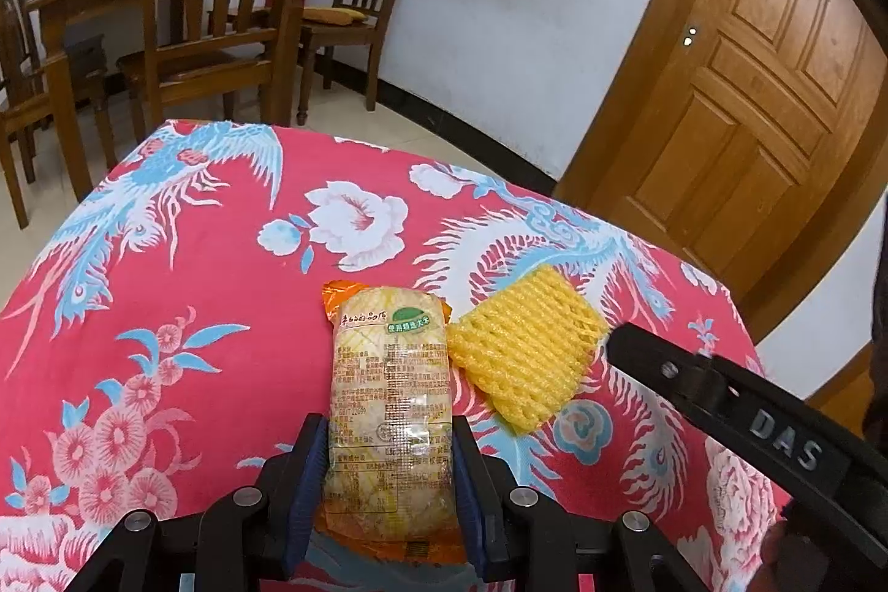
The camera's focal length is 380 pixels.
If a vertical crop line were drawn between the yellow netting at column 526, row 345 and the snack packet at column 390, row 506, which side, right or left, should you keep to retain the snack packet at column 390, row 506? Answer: Left.
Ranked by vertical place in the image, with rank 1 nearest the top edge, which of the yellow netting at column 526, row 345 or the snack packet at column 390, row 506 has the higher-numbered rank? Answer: The snack packet.
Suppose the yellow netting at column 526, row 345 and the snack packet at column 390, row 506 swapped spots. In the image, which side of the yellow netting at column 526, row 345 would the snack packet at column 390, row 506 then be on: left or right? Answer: Right.
